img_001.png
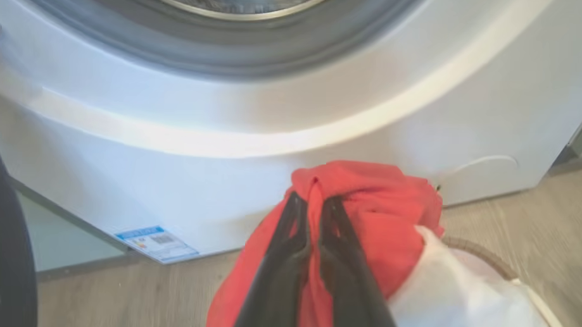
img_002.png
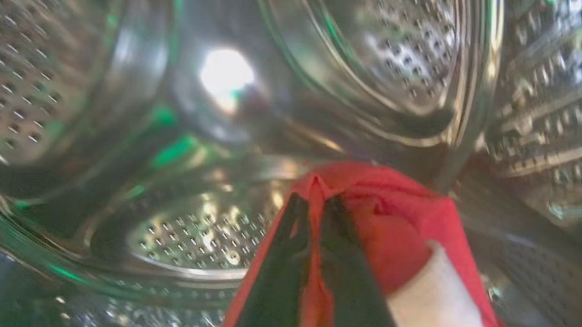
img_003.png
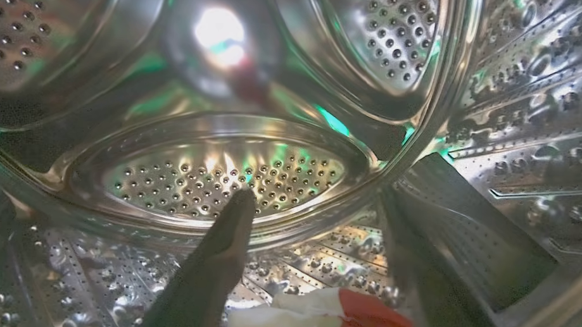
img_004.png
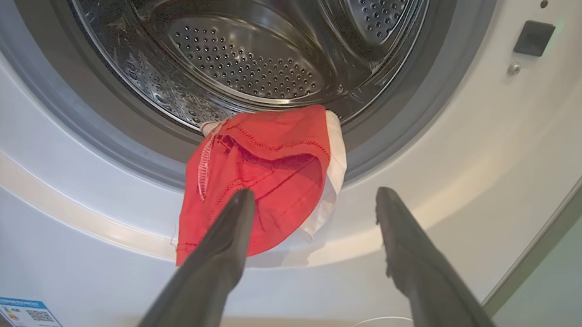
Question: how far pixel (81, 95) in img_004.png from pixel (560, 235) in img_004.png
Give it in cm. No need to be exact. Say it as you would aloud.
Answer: Forty-seven centimetres.

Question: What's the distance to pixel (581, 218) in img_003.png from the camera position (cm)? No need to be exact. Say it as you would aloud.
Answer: Seventeen centimetres.

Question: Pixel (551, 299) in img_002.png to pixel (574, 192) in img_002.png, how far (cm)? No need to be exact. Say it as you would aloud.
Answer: Seven centimetres.

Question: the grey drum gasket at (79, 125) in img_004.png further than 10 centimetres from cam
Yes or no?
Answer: Yes.

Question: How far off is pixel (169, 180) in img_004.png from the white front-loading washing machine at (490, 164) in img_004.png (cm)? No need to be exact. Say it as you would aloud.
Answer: Twenty-eight centimetres.

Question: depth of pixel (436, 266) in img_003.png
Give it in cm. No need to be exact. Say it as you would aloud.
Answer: Seven centimetres.

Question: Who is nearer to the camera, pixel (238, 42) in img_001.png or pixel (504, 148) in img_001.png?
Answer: Pixel (238, 42) in img_001.png.

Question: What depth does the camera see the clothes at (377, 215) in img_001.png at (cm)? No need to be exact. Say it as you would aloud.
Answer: Nine centimetres.

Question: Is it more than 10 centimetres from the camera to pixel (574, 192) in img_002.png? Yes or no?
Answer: Yes.

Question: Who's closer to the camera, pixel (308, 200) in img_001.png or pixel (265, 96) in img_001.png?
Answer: Pixel (308, 200) in img_001.png.

